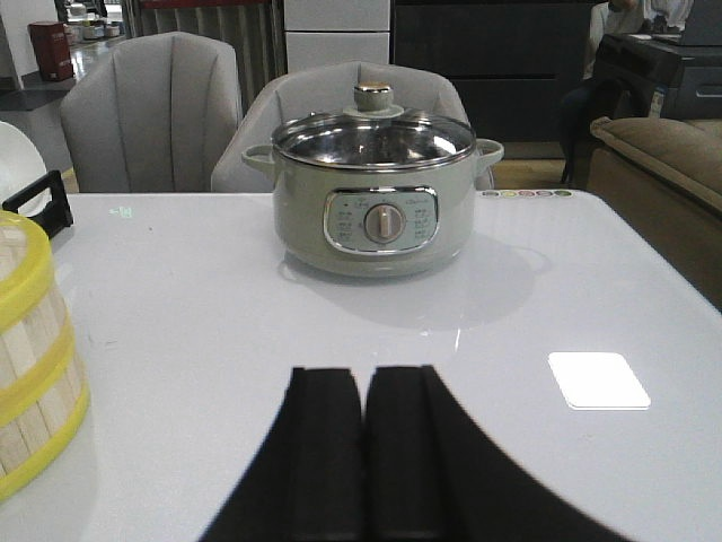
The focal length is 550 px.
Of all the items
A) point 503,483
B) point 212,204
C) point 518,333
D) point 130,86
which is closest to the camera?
point 503,483

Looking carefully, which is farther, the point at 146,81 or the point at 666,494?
the point at 146,81

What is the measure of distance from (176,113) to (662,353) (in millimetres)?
1299

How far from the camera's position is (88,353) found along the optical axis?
1.710 ft

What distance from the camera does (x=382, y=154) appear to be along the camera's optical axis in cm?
59.1

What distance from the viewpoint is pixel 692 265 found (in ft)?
3.98

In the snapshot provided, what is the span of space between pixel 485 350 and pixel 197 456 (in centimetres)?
26.4

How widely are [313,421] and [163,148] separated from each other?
1.52 m

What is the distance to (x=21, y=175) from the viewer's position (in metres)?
0.71

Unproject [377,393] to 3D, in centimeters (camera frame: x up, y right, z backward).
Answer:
(-2.7, 0.4, -11.0)

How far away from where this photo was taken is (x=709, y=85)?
64.55 inches

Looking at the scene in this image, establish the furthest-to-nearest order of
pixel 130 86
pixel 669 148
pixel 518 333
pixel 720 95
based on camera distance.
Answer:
pixel 720 95 > pixel 130 86 > pixel 669 148 > pixel 518 333

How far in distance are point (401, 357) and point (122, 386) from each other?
243 millimetres

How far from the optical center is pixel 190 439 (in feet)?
1.40

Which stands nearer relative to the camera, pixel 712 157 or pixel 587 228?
pixel 587 228

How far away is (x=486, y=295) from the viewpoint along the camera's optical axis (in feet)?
1.99

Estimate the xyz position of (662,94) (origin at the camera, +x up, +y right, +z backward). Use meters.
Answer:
(0.492, 0.919, -1.687)

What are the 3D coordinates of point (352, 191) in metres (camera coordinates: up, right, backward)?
(0.068, -0.005, -0.563)

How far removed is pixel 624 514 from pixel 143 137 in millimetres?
1434

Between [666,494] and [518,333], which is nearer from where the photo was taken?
[666,494]

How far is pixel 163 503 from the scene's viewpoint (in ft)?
1.23

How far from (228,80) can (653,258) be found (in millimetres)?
1052

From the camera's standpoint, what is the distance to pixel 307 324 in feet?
1.84
